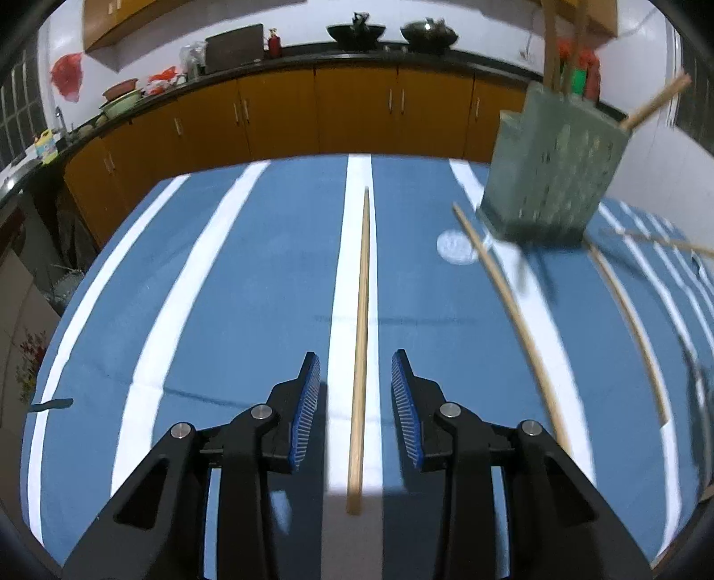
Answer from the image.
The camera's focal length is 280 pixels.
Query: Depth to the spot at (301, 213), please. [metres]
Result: 0.241
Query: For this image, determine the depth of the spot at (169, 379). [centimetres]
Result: 13.5
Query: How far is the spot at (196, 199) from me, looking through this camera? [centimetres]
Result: 27.0
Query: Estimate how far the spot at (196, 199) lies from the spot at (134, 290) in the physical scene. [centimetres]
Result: 13.8
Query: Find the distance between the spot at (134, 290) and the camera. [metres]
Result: 0.181
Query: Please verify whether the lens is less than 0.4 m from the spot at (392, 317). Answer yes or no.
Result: yes
